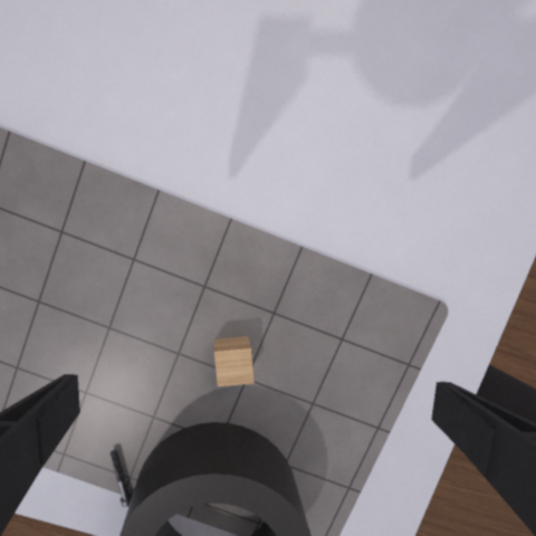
Where does the block sit laterally compared with the fingertips in inches?
Looks like 0.1 inches to the left.
To aim at the roll of tape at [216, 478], where should the TCP go, across and up or down in inches?
0.5 inches to the left and 3.6 inches down should do it.
which direction should the robot hand go, and how much, to face the surface at [99, 51] straight on
Answer in inches.
Jog 3.2 inches to the left and 5.5 inches up.
Could you work out how far sideways the hand needs to shift to line up with the bolt in inches?
Roughly 3.0 inches to the left.
